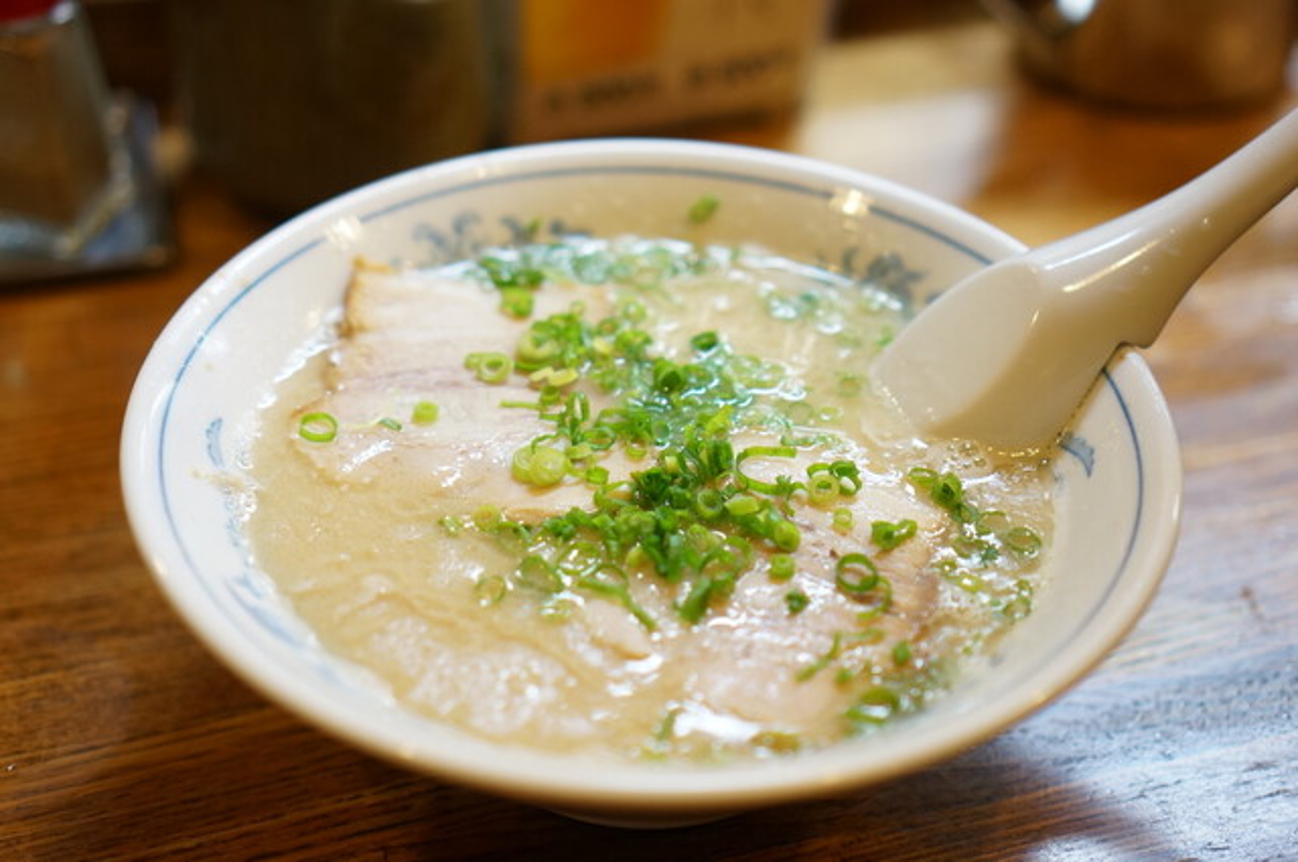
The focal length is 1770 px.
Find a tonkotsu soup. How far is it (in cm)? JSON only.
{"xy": [637, 506], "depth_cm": 36.1}
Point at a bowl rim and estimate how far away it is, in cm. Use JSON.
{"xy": [631, 779], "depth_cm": 28.9}
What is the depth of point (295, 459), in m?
0.374
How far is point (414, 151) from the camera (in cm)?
49.9
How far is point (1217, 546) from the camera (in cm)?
41.9
